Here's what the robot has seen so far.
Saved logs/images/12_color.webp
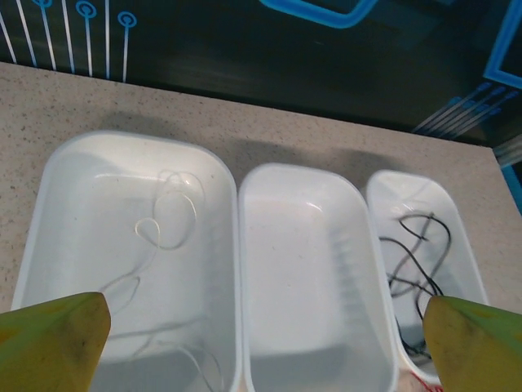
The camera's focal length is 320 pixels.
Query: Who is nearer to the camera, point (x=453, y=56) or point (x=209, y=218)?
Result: point (x=209, y=218)
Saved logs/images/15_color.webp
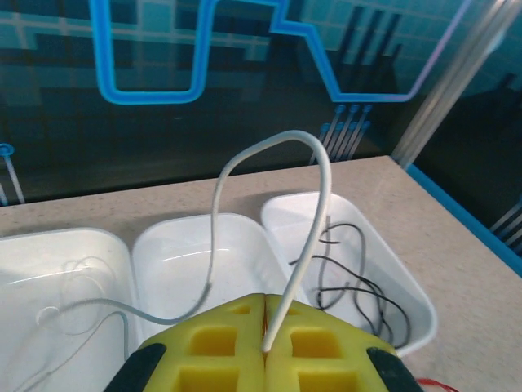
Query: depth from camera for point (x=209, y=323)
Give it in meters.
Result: 0.072
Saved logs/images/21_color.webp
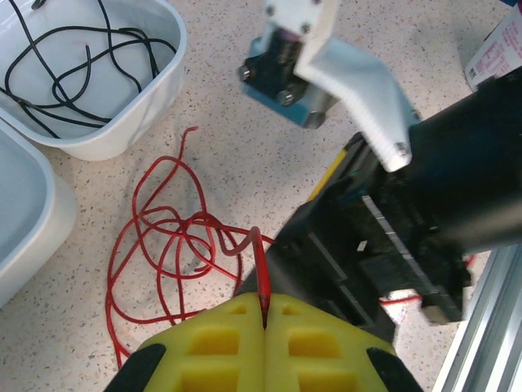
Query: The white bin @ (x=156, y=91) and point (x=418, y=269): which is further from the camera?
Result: white bin @ (x=156, y=91)
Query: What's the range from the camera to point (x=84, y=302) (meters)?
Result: 0.267
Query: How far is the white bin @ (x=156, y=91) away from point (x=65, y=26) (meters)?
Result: 0.172
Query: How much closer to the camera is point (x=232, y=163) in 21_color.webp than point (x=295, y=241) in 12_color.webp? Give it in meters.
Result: 0.080
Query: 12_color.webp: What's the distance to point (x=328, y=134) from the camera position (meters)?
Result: 0.495
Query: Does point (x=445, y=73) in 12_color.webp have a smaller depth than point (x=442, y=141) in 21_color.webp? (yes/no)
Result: No.
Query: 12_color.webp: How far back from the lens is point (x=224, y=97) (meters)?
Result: 0.445
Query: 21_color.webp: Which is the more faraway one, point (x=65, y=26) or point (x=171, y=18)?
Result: point (x=65, y=26)
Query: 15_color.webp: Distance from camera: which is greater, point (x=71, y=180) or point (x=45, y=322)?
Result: point (x=71, y=180)
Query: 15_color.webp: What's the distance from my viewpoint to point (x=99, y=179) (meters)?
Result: 0.464
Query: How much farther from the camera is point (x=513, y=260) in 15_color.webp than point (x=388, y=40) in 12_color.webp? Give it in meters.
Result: 0.234
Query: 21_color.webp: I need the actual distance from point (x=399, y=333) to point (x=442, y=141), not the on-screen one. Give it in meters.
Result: 0.223
